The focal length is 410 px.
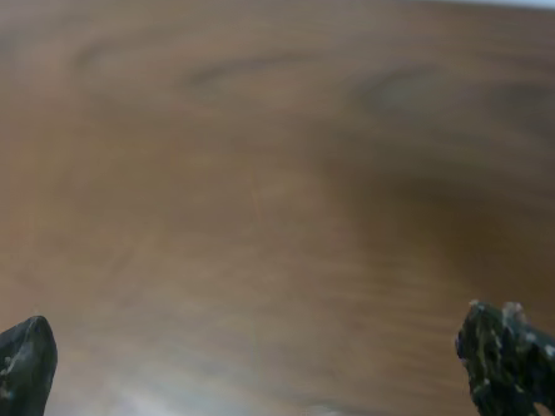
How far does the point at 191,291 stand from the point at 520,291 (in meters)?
0.205

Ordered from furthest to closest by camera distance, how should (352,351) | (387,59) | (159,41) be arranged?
(159,41)
(387,59)
(352,351)

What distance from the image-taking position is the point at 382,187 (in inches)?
11.00

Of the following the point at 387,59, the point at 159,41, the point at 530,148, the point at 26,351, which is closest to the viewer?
the point at 26,351

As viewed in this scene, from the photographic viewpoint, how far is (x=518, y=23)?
30.2 centimetres

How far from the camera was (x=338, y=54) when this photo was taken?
0.311 m

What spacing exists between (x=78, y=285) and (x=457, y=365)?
9.98 inches

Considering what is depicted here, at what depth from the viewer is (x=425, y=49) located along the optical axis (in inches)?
11.99

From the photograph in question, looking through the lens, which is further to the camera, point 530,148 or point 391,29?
point 391,29

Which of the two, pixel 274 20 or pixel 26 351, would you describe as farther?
pixel 274 20

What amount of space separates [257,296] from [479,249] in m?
0.142

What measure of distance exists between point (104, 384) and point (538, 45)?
0.377 metres

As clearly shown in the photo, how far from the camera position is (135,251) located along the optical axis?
11.20 inches

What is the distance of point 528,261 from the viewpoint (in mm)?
258

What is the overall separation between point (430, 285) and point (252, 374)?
0.124 meters

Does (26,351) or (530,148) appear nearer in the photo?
(26,351)

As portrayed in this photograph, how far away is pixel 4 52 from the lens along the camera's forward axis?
13.74 inches

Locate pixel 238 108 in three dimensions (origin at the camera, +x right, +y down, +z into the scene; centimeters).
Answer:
(-3.0, -7.6, 30.8)

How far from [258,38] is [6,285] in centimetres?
27.1

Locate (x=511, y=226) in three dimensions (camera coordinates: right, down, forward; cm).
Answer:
(14.6, 1.1, 26.4)

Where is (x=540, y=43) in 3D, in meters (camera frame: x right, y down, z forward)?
(0.183, -0.115, 0.296)

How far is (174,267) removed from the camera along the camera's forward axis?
0.279m

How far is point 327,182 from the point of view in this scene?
284mm
